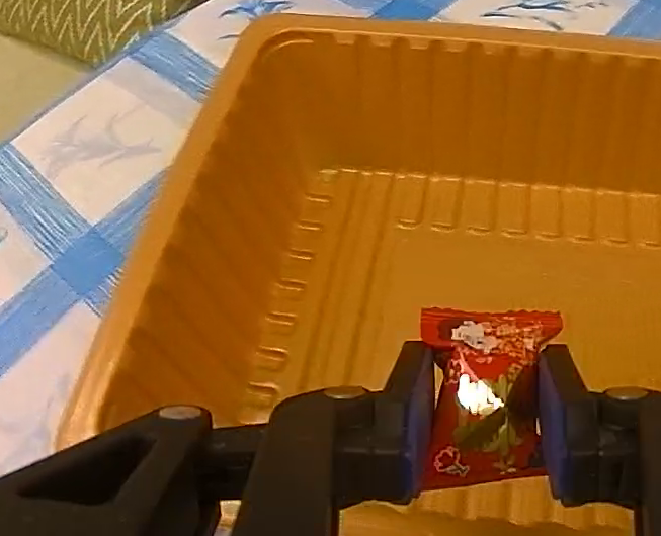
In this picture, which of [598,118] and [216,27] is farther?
[216,27]

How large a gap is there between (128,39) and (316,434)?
0.87 m

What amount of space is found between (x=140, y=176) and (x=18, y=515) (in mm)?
301

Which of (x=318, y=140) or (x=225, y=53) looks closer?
(x=318, y=140)

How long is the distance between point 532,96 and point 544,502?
165mm

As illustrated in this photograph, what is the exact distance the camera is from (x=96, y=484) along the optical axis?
0.09 m

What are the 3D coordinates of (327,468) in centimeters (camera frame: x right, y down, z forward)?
(-0.1, 2.3, 8.5)

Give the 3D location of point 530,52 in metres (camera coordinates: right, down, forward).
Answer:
(0.080, -0.088, 0.290)

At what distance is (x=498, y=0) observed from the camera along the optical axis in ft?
1.37

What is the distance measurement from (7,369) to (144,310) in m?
0.11

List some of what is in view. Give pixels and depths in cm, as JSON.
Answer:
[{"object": "orange tray", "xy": [540, 63], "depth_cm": 29.1}, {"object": "red candy", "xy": [489, 396], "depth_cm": 14.2}]

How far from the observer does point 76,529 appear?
0.07 meters

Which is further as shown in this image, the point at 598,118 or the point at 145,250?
the point at 598,118

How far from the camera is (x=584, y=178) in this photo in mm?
318

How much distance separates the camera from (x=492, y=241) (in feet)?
1.02

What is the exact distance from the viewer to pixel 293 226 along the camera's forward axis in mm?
327

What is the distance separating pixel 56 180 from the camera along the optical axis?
36.4 cm

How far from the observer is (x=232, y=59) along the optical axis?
303 mm
